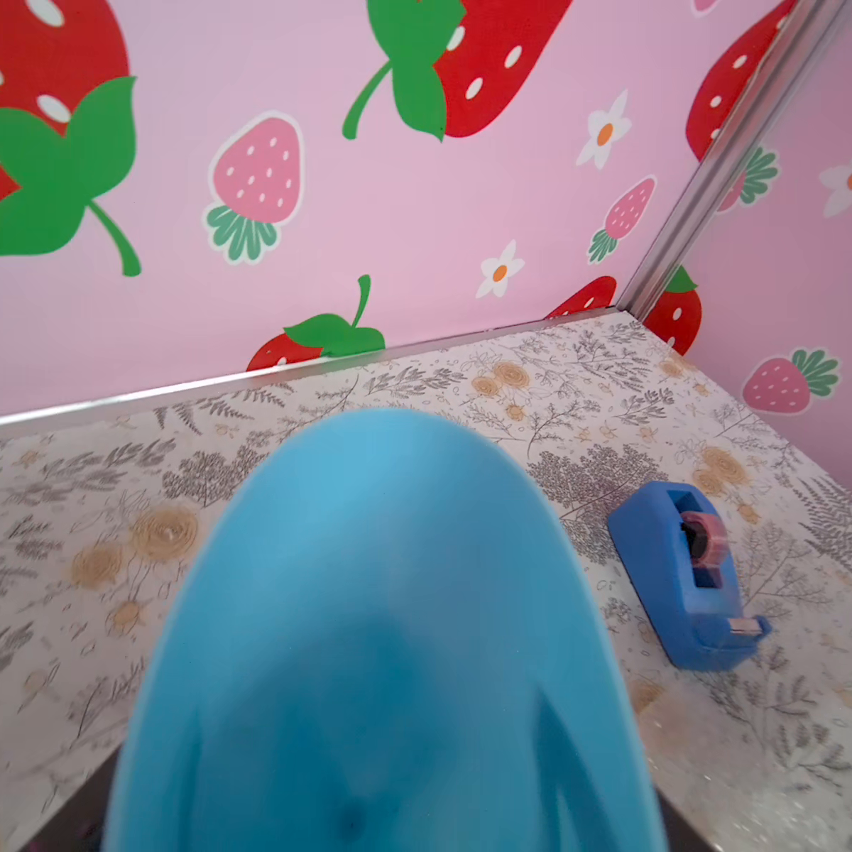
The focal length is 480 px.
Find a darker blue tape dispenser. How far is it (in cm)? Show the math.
Pixel: (689, 575)
Endpoints: (639, 599), (732, 557)
Span in the image = √((732 − 639)² + (599 − 557)²) = 102 px
Physical span ≈ 6.5 cm
Depth = focal length × physical span ÷ span in the image = 480 × 6.5 ÷ 102 = 30.6 cm
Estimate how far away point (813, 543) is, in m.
0.40
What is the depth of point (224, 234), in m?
0.34
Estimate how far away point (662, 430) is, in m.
0.46
